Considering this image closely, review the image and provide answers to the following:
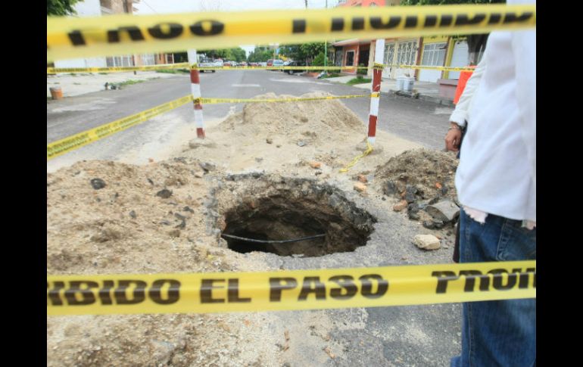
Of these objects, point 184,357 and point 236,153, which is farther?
point 236,153

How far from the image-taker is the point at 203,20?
0.90m

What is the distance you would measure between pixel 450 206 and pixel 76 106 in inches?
419

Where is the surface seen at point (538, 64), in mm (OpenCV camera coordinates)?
(735, -353, 919)

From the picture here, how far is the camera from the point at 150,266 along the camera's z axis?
86.3 inches

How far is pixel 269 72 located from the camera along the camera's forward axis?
3425 cm

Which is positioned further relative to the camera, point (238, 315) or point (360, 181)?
point (360, 181)

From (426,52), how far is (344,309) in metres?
22.9

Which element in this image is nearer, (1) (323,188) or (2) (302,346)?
(2) (302,346)

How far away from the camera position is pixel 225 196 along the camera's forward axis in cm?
387

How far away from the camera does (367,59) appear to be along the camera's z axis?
30.8 m

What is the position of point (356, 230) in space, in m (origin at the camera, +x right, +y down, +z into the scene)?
(0.81, 0.58, 3.85)

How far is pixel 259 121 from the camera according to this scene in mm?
5887

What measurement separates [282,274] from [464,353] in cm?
106

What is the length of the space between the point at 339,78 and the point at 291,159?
931 inches

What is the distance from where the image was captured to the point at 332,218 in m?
4.21

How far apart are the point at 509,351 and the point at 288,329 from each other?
1.17 meters

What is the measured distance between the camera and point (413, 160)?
396 cm

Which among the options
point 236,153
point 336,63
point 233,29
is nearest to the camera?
point 233,29

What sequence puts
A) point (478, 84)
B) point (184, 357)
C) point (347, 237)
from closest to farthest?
point (478, 84) → point (184, 357) → point (347, 237)

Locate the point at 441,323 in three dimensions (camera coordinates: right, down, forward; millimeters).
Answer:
(999, 936, 2066)

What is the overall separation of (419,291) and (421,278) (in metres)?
0.05

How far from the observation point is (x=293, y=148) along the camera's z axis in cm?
516
